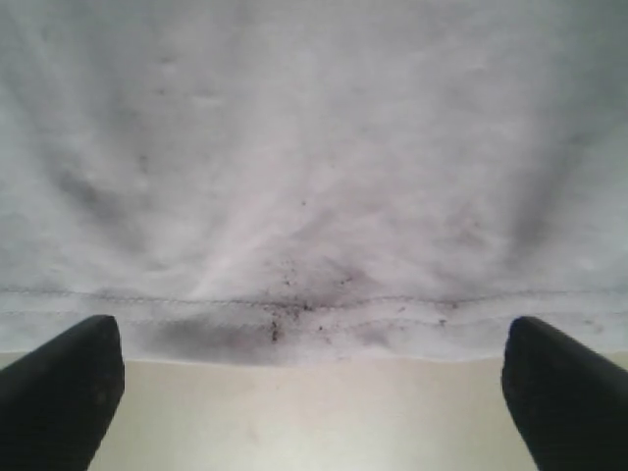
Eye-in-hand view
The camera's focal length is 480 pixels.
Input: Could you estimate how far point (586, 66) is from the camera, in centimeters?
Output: 11.1
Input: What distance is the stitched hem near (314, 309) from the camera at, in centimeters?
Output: 14.1
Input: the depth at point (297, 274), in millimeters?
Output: 139
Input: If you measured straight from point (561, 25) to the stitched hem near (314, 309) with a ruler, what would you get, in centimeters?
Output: 9.4
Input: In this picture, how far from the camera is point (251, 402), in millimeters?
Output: 157
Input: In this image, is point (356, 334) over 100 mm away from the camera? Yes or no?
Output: yes
